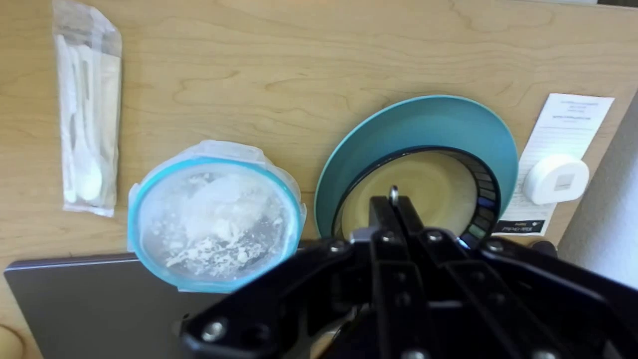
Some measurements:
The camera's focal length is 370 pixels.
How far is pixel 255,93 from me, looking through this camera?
15.0 inches
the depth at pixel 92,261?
16.9 inches
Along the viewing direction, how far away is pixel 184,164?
12.4 inches
